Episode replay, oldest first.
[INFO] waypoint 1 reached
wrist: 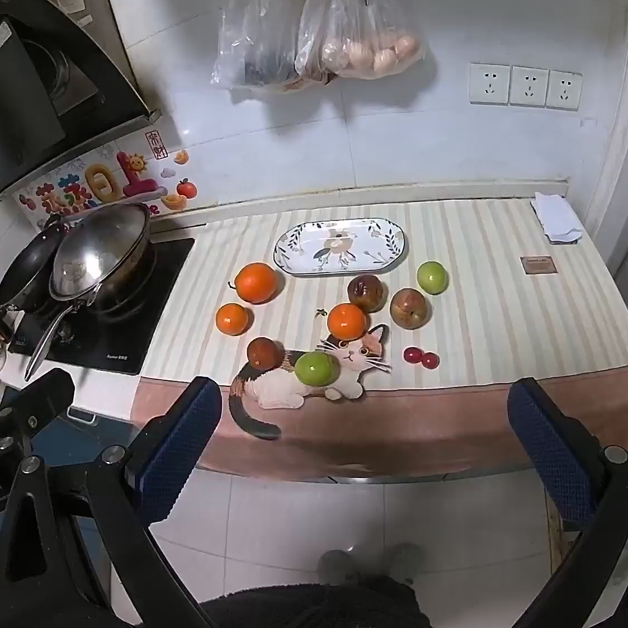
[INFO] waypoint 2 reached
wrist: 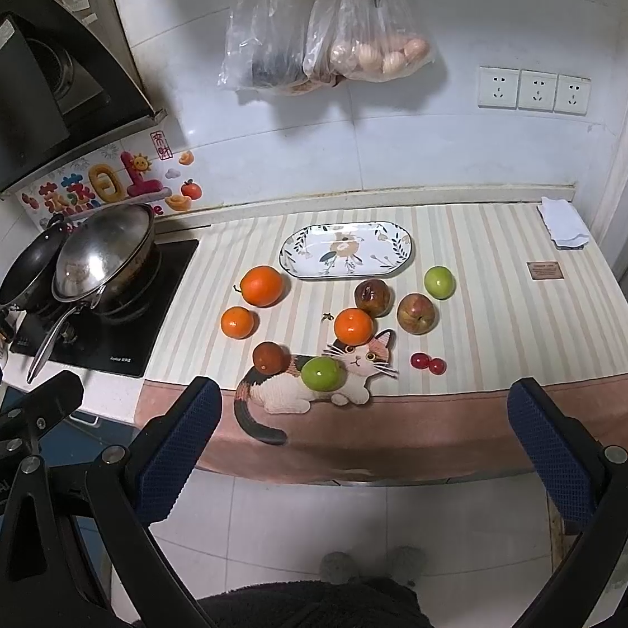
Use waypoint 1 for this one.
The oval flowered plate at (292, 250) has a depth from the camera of seventy-four centimetres.
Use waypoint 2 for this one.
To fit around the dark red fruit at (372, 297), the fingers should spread seven centimetres.
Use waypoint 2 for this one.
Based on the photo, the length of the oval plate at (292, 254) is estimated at twenty-nine centimetres.
